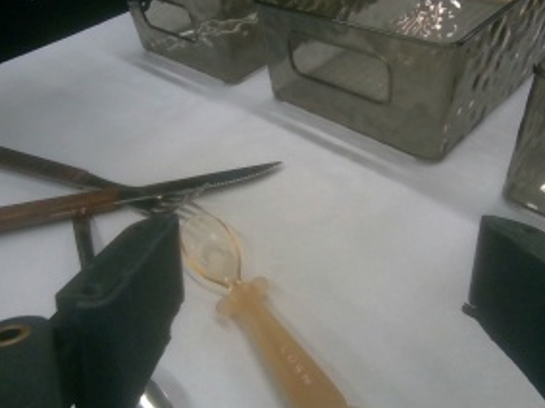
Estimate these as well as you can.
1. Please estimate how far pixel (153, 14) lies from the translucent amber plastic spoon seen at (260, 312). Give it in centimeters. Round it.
Around 31 cm.
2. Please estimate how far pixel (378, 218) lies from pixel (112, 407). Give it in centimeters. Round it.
Around 19 cm.
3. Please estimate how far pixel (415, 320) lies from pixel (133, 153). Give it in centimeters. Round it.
Around 23 cm.
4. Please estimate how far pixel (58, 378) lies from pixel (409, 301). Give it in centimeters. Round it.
Around 17 cm.
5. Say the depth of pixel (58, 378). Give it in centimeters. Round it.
Around 5 cm.
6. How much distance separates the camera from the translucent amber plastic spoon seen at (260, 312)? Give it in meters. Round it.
Around 0.19 m.
